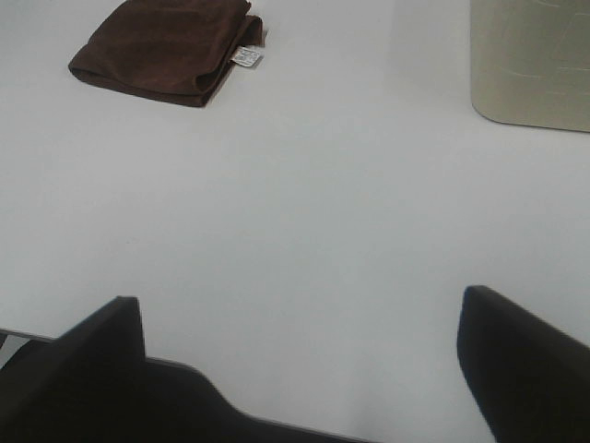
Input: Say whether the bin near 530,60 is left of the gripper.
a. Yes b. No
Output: b. No
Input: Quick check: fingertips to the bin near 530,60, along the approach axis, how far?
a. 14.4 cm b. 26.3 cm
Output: b. 26.3 cm
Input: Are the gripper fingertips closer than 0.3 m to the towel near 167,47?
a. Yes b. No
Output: b. No
